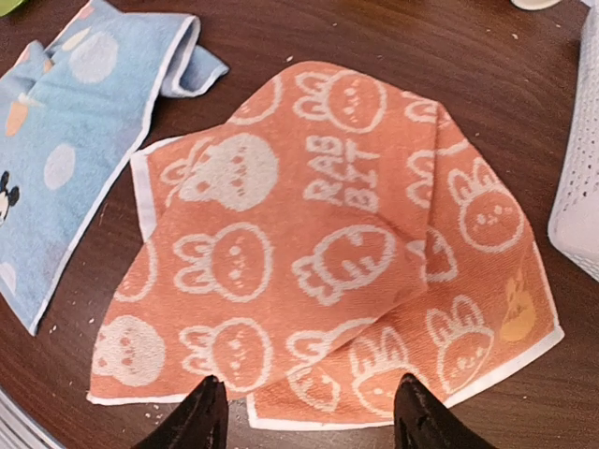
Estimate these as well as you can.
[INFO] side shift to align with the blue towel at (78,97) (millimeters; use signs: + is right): -186
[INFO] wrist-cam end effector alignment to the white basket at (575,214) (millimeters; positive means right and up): (175, 30)
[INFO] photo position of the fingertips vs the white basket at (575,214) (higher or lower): lower
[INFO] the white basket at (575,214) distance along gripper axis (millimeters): 82
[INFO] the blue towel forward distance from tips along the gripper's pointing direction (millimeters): 159
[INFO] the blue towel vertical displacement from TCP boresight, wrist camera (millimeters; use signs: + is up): 100
